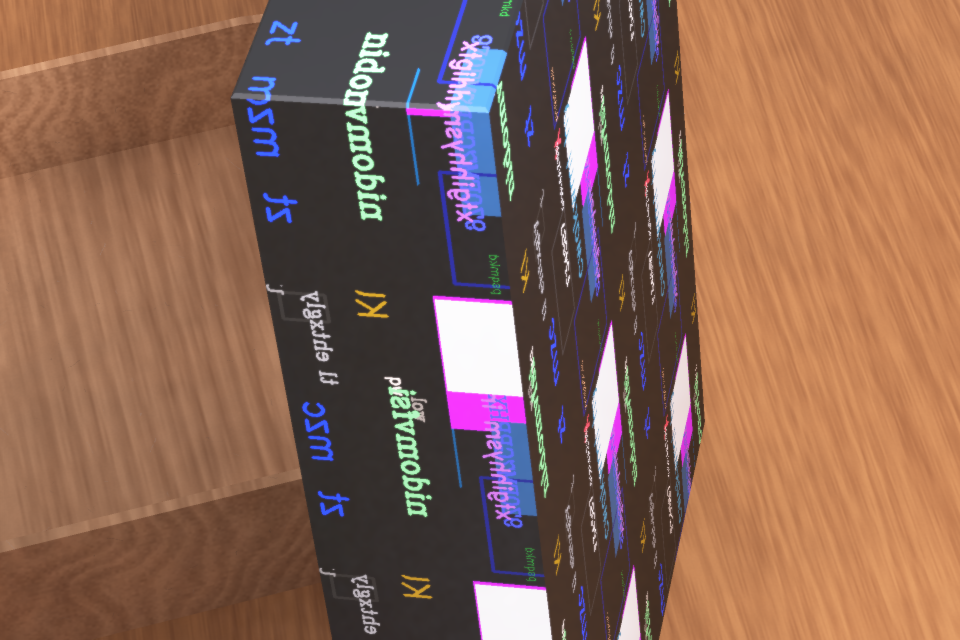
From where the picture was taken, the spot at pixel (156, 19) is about 45.2 inches away.
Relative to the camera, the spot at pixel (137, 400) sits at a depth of 39.6 inches.
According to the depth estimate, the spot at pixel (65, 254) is 41.7 inches from the camera.
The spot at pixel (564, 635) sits 30.4 inches from the camera.
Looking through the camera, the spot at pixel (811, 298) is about 40.0 inches away.
